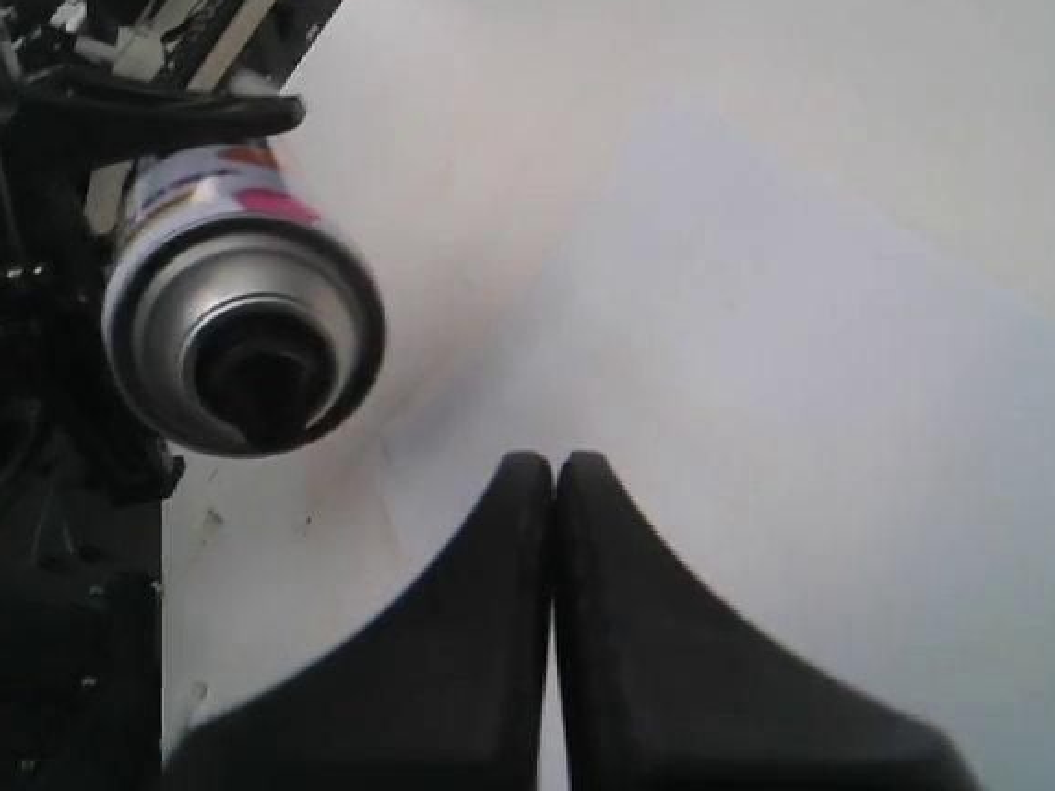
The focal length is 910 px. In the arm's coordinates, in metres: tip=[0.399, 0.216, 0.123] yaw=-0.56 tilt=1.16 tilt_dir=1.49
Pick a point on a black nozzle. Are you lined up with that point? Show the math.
Black nozzle: pixel (266, 365)
Going straight down, the gripper lands at: (1002, 723)
Error right in the picture ≈ -0.080 m
Error up in the picture ≈ 0.061 m
Picture right, in the arm's axes = (cos(yaw), sin(yaw)) = (cos(-0.56), sin(-0.56)) = (0.847, -0.531)
Picture up, in the arm's axes = (-sin(yaw), cos(yaw)) = (0.531, 0.847)
Move = error right × picture right + error up × picture up = -0.080 × (0.847, -0.531) + 0.061 × (0.531, 0.847) = (-0.035, 0.094) m
Target = tip + move = (0.399, 0.216) + (-0.035, 0.094) = (0.364, 0.310) m
Length of the move = √((-0.035)² + 0.094²) = 0.100 m
Lined up (within 0.02 m)? 0.100 ≥ 0.02, so no
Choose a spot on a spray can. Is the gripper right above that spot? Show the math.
Spray can: pixel (244, 321)
Going straight down, the gripper lands at: (1002, 723)
Error right in the picture ≈ -0.078 m
Error up in the picture ≈ 0.068 m
Picture right, in the arm's axes = (cos(yaw), sin(yaw)) = (cos(-0.56), sin(-0.56)) = (0.847, -0.531)
Picture up, in the arm's axes = (-sin(yaw), cos(yaw)) = (0.531, 0.847)
Move = error right × picture right + error up × picture up = -0.078 × (0.847, -0.531) + 0.068 × (0.531, 0.847) = (-0.030, 0.099) m
Target = tip + move = (0.399, 0.216) + (-0.030, 0.099) = (0.369, 0.315) m
Length of the move = √((-0.030)² + 0.099²) = 0.103 m
Lined up (within 0.02 m)? 0.103 ≥ 0.02, so no
